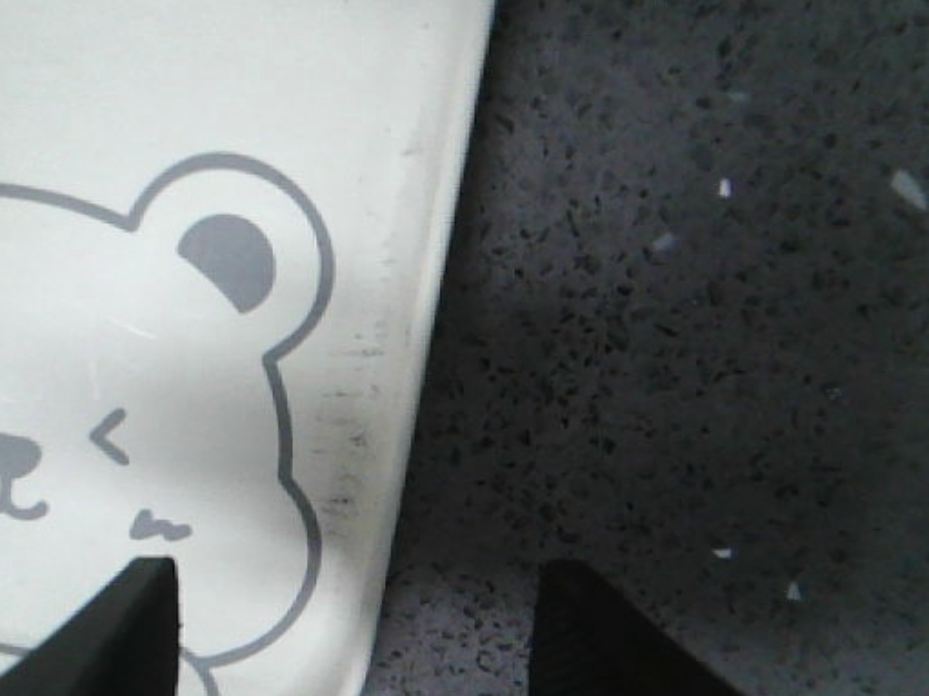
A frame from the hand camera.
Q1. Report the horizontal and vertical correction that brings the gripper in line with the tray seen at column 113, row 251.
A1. left: 4.2 centimeters, then up: 4.0 centimeters

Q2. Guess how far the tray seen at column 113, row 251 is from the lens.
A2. 15.4 centimeters

